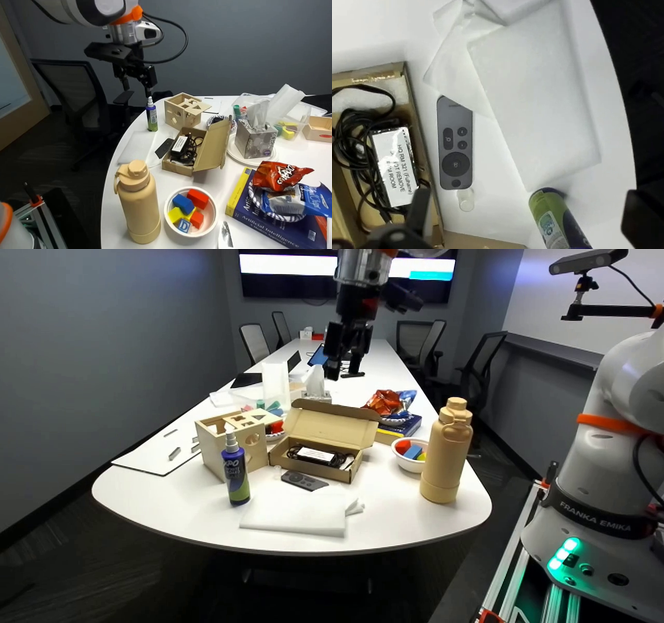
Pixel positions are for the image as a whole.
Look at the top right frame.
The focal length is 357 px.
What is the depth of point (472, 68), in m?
0.43
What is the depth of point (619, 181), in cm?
53.7
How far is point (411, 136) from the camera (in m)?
0.47
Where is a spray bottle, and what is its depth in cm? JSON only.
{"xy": [558, 229], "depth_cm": 44.9}
